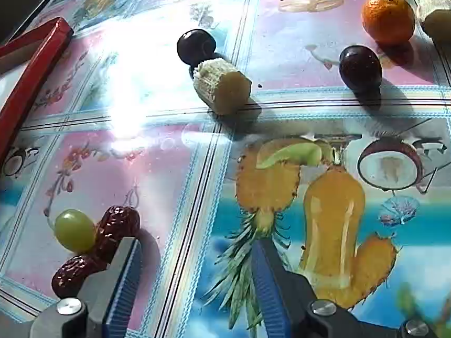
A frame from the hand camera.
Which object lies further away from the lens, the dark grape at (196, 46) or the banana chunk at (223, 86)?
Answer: The dark grape.
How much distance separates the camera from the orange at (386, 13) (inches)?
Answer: 6.1 in.
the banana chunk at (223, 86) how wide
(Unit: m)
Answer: 0.035 m.
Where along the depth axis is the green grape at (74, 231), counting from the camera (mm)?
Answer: 168 mm.
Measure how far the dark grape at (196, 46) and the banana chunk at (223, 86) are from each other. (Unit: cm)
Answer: 5.7 cm.
